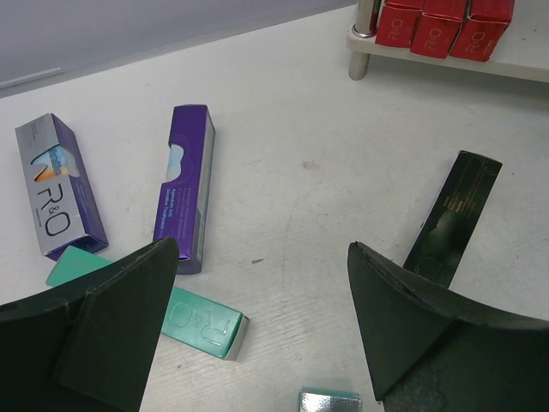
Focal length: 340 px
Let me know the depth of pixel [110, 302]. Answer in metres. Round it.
0.09
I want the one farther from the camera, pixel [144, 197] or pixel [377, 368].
pixel [144, 197]
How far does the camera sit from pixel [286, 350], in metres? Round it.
0.31
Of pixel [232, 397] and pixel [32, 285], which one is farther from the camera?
pixel [32, 285]
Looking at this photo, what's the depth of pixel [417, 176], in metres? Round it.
0.38
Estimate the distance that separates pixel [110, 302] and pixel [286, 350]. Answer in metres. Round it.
0.25
